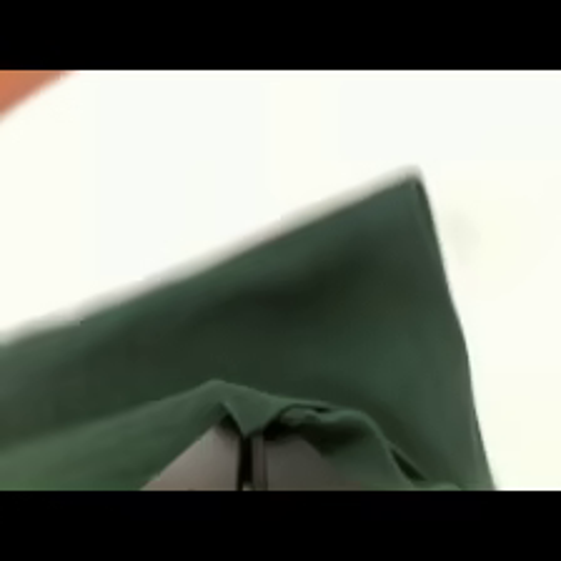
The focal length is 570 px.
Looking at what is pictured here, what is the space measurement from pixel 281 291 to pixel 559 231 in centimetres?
11.6

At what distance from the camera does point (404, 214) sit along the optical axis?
25.2 centimetres

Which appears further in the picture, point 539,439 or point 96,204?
point 96,204

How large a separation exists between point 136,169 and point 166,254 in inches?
2.31

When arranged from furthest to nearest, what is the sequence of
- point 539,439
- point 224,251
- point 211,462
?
point 224,251, point 539,439, point 211,462

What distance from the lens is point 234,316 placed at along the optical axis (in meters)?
0.28

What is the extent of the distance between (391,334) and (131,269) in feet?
0.55

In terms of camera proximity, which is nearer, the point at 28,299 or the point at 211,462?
the point at 211,462

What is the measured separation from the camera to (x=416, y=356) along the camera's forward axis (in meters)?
0.24

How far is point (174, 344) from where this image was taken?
297 millimetres

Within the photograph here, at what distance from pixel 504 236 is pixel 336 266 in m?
0.07

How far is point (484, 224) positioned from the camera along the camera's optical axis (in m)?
0.23

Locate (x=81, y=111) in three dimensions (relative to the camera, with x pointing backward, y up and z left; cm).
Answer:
(-37.7, 13.2, 10.6)

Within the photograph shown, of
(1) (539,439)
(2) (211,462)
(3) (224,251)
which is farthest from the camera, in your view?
(3) (224,251)

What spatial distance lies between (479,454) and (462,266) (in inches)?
3.00

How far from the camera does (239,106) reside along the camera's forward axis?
307 millimetres

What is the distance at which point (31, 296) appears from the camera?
1.302 feet

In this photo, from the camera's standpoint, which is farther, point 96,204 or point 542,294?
point 96,204

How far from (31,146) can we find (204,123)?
6.16 inches

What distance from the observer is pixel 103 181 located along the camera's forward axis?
361mm

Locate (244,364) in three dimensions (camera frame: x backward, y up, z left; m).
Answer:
(-0.277, -0.025, 0.000)

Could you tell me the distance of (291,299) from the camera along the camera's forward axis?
268 mm

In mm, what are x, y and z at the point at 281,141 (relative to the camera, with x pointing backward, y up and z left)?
(-291, 87, -19)
